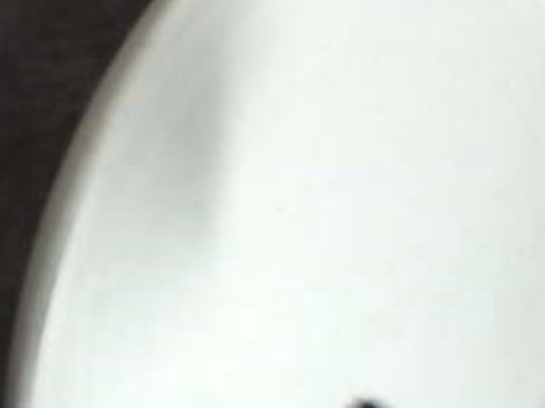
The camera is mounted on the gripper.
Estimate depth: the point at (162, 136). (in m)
That's 0.138 metres.
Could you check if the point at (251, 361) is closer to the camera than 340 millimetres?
Yes
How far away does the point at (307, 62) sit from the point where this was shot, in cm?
15.6 centimetres.
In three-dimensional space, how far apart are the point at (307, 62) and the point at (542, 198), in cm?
Around 8.9 centimetres, point to point.
